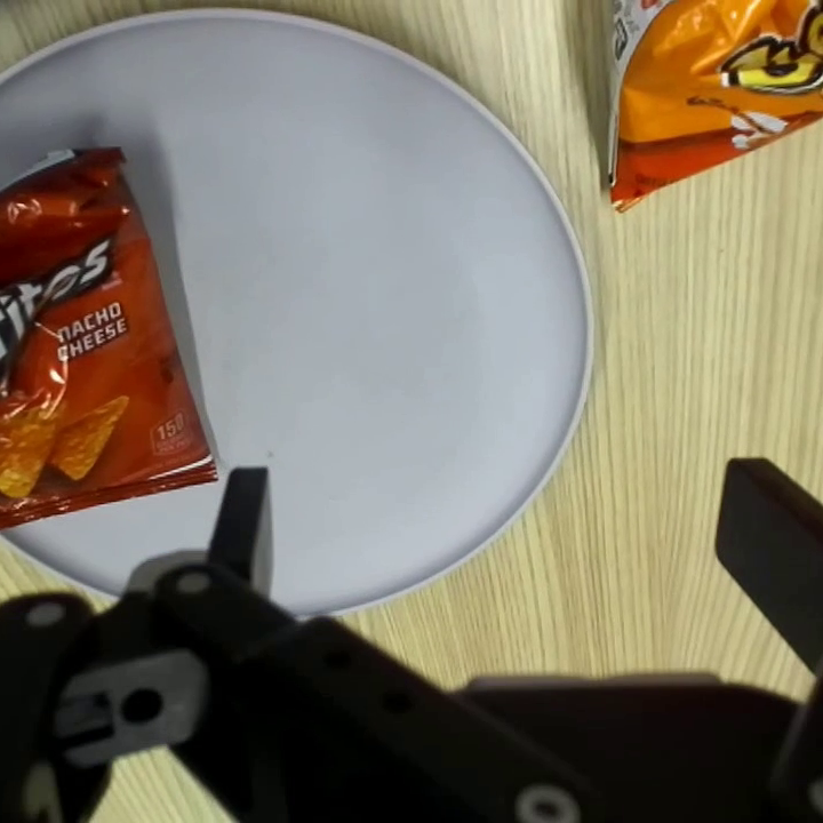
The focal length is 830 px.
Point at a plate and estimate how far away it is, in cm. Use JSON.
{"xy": [378, 287], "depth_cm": 31.1}
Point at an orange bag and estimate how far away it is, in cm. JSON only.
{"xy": [721, 103], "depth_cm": 22.7}
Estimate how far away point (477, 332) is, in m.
0.32
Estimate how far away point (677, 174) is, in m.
0.26
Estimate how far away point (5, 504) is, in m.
0.30
